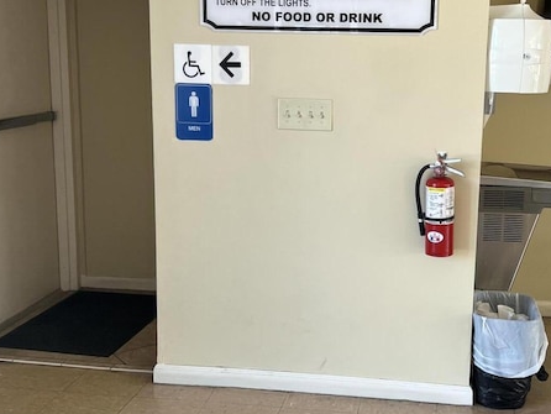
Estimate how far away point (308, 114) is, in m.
2.723
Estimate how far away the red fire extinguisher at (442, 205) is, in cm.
262.9
